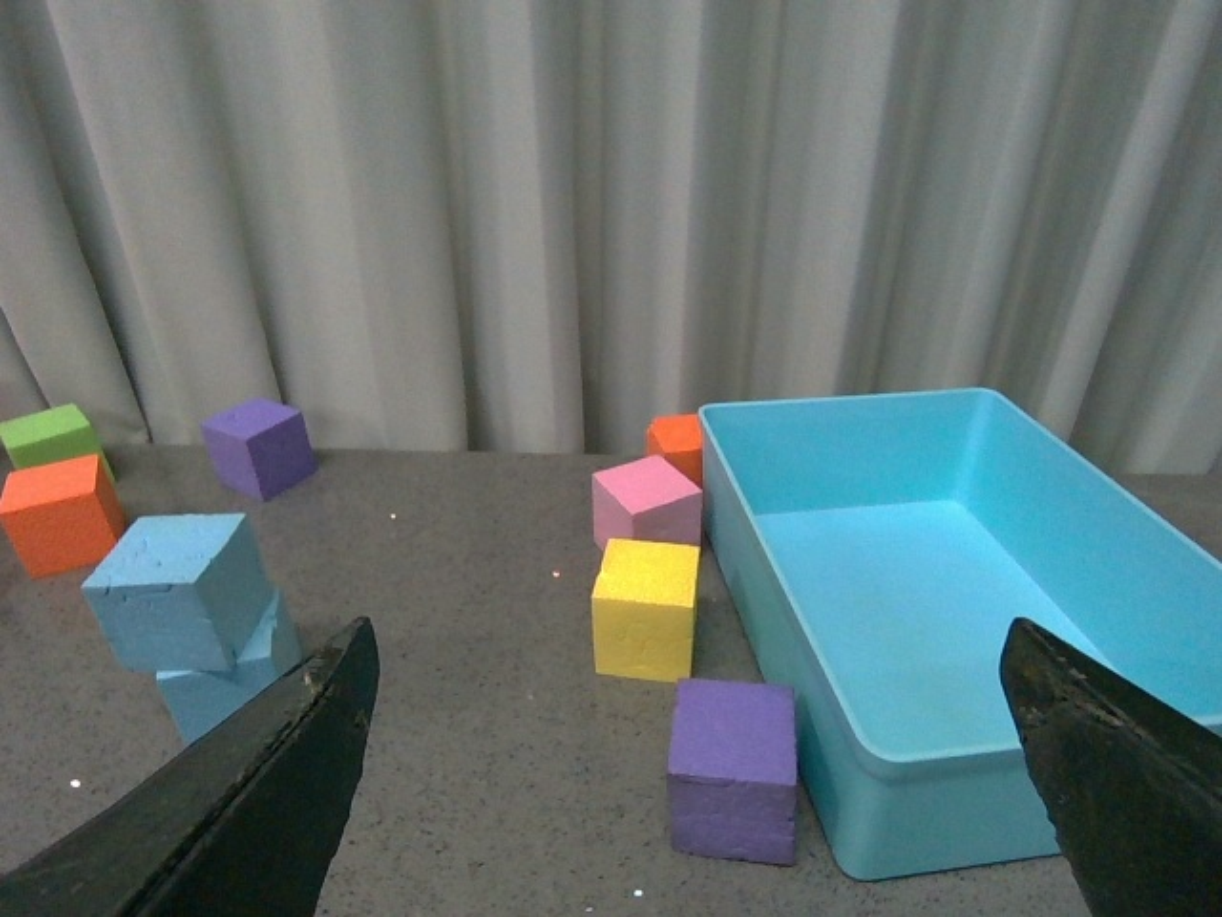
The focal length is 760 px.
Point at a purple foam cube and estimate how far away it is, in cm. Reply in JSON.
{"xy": [256, 440], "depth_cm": 61.8}
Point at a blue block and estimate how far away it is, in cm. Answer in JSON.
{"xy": [180, 593], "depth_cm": 36.1}
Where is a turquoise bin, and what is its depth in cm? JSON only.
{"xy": [888, 526], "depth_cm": 59.9}
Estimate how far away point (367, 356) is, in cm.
67.5
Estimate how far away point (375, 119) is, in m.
0.564
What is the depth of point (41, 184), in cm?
60.2
